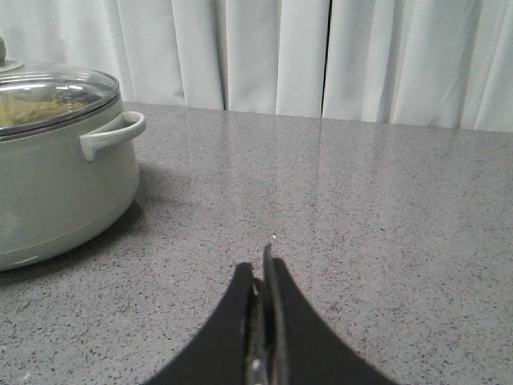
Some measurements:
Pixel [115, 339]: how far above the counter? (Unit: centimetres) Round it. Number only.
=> 0
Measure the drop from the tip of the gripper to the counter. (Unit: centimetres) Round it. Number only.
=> 16
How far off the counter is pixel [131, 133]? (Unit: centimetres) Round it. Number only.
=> 12
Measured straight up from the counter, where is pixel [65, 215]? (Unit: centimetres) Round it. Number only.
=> 5
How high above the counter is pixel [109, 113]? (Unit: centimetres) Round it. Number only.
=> 13
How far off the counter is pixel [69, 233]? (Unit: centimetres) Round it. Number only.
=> 4
